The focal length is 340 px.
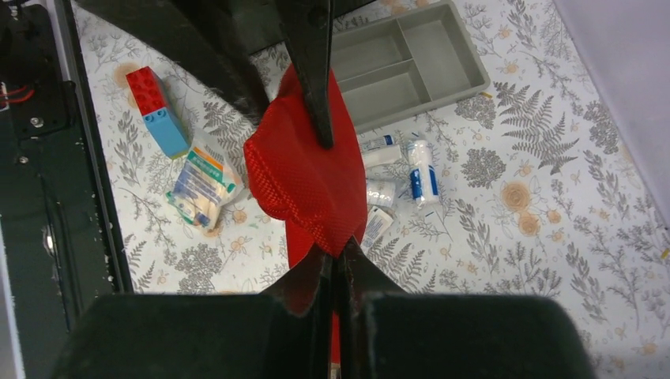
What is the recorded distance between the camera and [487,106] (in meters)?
0.492

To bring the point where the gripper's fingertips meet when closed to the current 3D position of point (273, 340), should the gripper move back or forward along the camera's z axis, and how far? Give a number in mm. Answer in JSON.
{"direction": "back", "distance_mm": 115}

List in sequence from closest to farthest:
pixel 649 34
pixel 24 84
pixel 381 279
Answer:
pixel 381 279 < pixel 649 34 < pixel 24 84

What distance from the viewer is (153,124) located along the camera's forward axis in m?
0.426

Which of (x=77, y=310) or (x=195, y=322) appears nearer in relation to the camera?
(x=195, y=322)

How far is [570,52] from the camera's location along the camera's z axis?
51.1 cm

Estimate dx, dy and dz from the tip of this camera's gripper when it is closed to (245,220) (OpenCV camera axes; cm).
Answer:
(-12.3, 1.8, 30.6)

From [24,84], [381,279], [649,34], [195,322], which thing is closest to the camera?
[195,322]

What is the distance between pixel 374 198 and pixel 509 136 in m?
0.222

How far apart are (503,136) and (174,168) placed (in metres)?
0.463

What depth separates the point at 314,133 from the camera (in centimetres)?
16.9

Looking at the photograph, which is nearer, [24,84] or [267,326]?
[267,326]

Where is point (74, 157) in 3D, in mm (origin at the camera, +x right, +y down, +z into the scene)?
(-361, -49, 462)

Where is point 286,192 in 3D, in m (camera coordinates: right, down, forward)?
(-0.019, 0.000, 0.125)

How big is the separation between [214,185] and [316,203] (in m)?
0.343

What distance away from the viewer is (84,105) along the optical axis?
18.90 inches

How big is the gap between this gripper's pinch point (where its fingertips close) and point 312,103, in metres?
0.062

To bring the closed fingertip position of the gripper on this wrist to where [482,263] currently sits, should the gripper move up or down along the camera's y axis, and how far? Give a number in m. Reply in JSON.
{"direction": "down", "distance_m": 0.075}

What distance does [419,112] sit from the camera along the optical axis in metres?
0.470

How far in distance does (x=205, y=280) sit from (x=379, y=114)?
32.6 cm

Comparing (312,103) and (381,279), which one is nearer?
(381,279)

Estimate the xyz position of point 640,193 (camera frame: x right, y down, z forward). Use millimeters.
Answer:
(424, 1, 474)

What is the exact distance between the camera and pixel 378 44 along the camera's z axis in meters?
0.502

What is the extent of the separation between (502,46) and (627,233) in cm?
31.8

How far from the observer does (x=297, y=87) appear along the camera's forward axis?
0.534 ft

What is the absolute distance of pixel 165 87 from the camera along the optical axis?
48.7cm

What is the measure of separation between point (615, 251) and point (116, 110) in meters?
0.718
